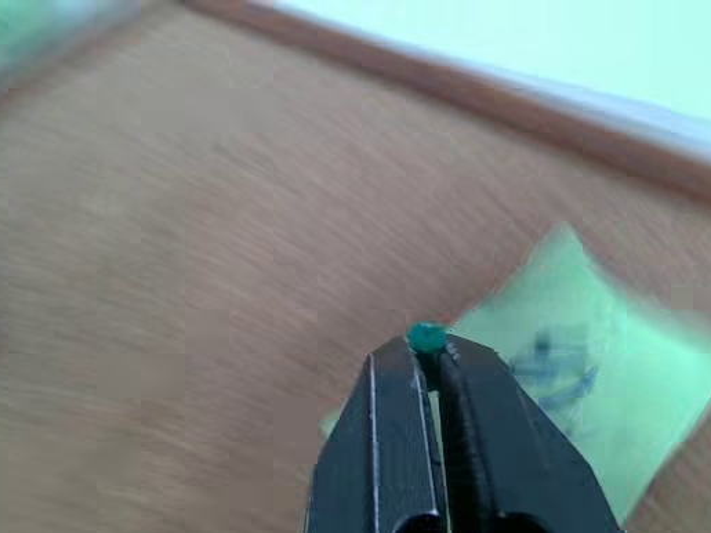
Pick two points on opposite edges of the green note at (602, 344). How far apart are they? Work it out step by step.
Real size ≈ 5.7 cm
Endpoints: (528, 264), (687, 436)
Size in the image = √((687 - 528)² + (436 - 264)²) = 234 px
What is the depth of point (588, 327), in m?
0.126
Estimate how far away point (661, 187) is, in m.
0.157
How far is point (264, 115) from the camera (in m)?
0.206
